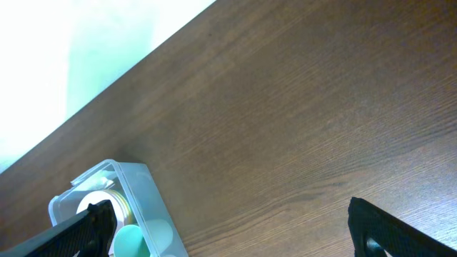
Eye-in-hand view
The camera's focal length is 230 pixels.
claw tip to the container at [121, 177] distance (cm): 35.6
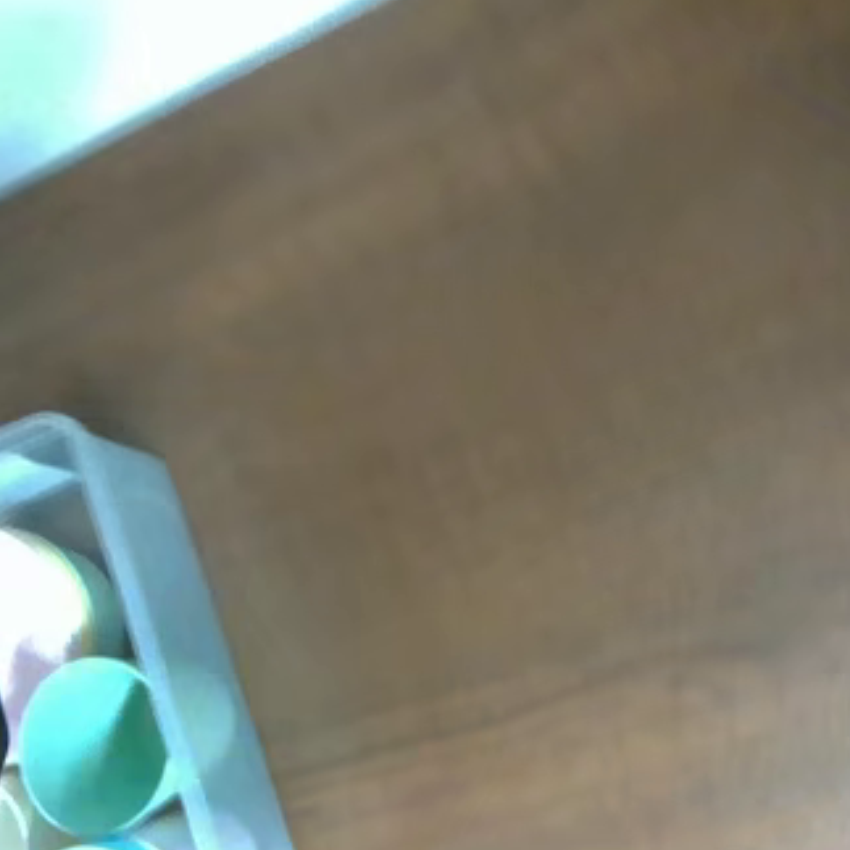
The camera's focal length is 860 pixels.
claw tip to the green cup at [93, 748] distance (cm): 36.9
